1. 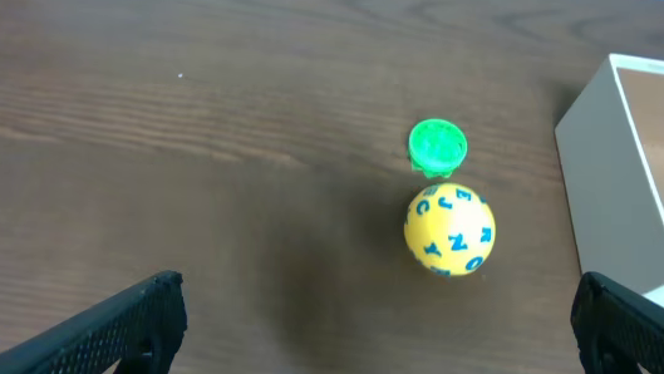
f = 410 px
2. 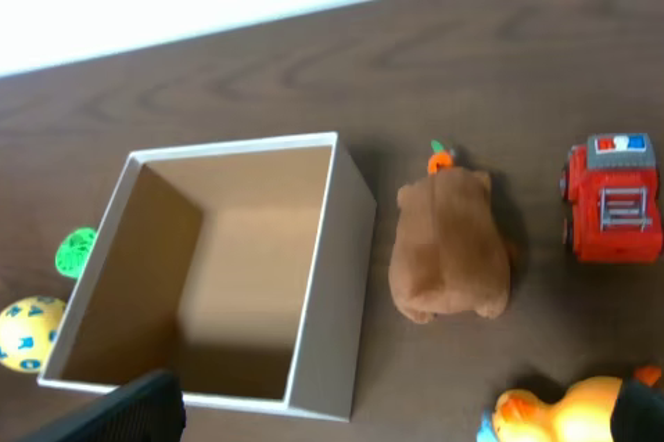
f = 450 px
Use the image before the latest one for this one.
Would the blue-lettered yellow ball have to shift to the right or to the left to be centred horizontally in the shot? Left
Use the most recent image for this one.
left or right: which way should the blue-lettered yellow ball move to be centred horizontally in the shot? Right
